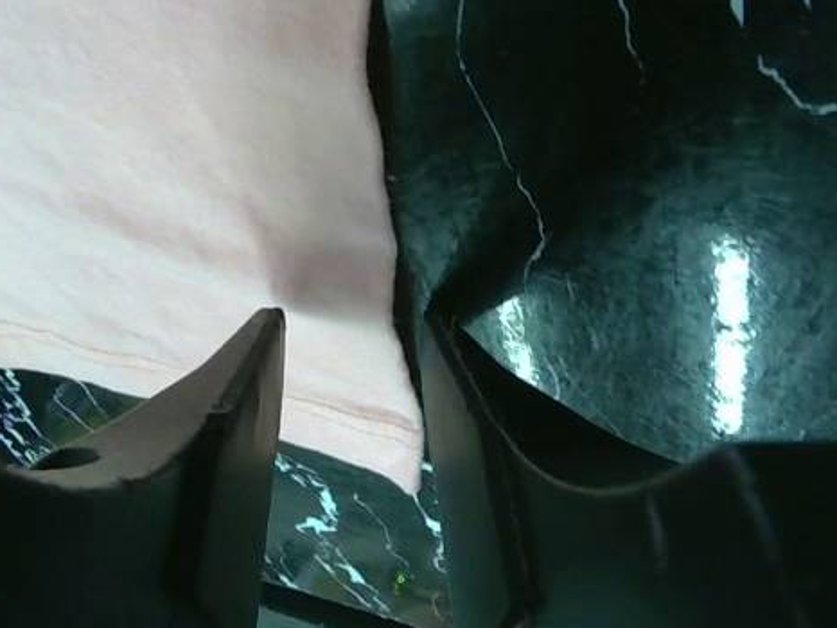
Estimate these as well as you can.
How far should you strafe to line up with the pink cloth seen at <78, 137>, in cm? 5.7 to the left
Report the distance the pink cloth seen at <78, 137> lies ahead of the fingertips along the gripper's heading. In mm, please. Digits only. 29
